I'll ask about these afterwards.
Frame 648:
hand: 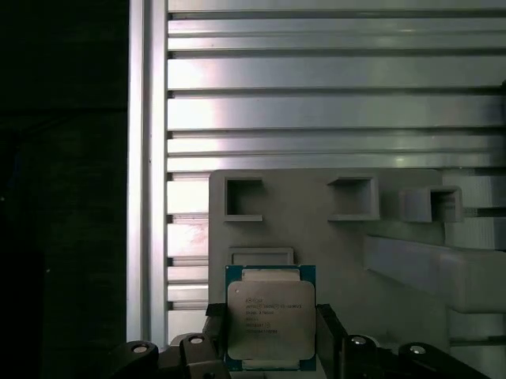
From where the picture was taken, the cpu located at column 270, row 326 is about 149 mm away.
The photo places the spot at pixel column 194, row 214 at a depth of 295 mm.
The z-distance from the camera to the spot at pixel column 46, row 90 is 1146 mm.
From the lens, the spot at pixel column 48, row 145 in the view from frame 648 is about 1130 mm away.
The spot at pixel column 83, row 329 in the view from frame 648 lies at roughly 1076 mm from the camera.
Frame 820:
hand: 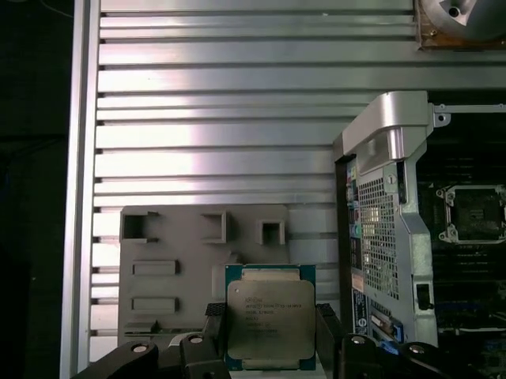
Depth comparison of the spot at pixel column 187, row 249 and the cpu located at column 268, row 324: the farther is the spot at pixel column 187, row 249.
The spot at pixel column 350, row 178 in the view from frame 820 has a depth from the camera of 392 mm.
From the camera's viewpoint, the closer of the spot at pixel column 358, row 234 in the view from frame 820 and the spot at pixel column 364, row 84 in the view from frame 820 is the spot at pixel column 358, row 234 in the view from frame 820.
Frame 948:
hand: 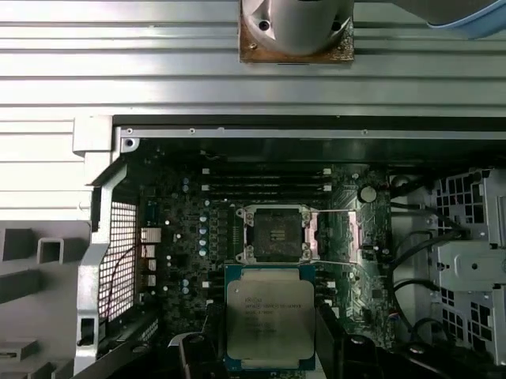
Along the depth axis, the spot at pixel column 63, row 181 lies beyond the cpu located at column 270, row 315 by 265 mm.
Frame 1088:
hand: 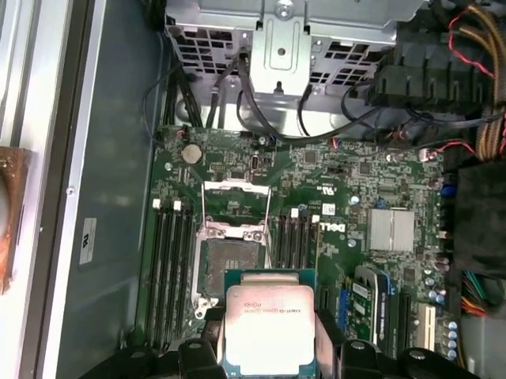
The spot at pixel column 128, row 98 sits 243 mm from the camera.
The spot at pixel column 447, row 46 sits 256 mm from the camera.
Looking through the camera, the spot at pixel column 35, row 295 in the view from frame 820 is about 1199 mm away.
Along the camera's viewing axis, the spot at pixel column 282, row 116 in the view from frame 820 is 433 mm out.
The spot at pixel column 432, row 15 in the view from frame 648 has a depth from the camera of 310 mm.
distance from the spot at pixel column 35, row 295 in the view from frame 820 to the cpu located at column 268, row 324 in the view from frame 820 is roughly 1388 mm
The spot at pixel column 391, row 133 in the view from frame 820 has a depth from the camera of 265 mm.
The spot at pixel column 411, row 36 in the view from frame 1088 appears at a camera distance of 256 mm.
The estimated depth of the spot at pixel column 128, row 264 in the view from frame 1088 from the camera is 286 mm.
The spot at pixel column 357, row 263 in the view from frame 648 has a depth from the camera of 284 mm.
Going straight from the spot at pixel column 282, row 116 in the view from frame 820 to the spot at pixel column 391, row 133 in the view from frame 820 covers 192 mm.
